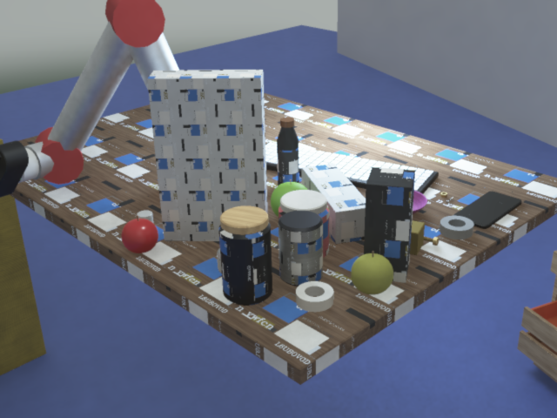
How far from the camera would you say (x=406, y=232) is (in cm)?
115.9

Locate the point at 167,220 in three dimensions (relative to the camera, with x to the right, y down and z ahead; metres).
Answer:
(-0.207, 0.022, 1.333)

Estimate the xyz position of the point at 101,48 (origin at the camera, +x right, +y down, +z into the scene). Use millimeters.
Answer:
(-338, -306, 1363)

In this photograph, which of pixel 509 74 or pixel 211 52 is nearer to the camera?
pixel 509 74

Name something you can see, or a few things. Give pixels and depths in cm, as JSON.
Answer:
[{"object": "bottle", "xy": [287, 152], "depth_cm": 151.3}]

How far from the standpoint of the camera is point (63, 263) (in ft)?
10.249

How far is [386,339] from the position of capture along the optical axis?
2.580 m

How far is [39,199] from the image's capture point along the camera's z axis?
1533mm

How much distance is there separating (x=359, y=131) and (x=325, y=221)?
677mm

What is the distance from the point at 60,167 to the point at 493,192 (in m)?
0.914

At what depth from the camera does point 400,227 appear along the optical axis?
1.158 meters

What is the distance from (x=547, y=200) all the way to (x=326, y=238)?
1.697 ft

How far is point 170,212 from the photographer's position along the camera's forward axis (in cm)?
132.4

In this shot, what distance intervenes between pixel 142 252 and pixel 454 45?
13.250 ft

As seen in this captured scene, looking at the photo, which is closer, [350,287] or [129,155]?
[350,287]

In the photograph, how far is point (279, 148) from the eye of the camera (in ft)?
4.975

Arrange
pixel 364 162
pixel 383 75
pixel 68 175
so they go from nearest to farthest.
1. pixel 68 175
2. pixel 364 162
3. pixel 383 75

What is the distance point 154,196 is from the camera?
1535 millimetres
